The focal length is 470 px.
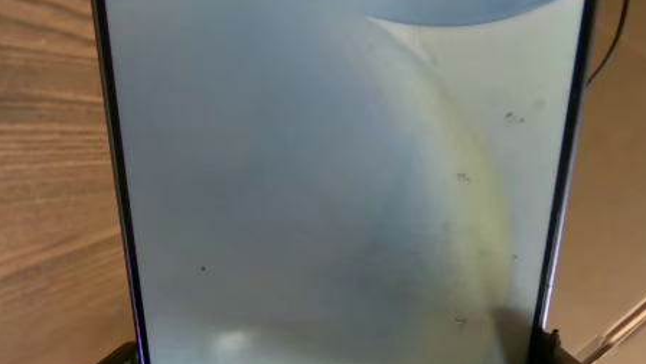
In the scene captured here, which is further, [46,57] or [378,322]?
[46,57]

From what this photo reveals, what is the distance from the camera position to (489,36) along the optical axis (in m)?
0.073

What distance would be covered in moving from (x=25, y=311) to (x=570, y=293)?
791 millimetres

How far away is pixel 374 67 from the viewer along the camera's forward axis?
0.074 metres

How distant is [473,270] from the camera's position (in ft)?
0.276

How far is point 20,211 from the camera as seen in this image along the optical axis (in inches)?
8.83

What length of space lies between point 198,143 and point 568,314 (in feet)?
2.848

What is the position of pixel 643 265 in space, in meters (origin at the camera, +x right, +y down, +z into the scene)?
(0.505, 0.131, 0.730)

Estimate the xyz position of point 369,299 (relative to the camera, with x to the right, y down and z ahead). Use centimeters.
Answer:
(0.9, 2.2, 8.5)

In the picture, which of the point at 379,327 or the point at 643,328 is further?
the point at 643,328

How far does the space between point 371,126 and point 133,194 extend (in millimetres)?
41

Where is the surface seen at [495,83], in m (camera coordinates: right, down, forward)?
(0.027, -0.016, 0.075)

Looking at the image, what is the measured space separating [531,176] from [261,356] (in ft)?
0.192

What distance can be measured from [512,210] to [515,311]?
2.0cm

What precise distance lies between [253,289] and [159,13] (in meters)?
0.048

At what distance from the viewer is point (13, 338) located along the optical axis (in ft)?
0.927

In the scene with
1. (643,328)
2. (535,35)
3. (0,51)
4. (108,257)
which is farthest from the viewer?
(643,328)

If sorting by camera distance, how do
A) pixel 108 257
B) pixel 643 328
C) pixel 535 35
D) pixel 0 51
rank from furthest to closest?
pixel 643 328, pixel 108 257, pixel 0 51, pixel 535 35

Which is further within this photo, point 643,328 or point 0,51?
point 643,328

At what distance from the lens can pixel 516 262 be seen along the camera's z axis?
0.275 feet

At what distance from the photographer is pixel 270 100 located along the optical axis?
0.246ft

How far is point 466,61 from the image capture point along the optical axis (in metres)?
0.074

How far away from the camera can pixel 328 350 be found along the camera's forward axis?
88mm
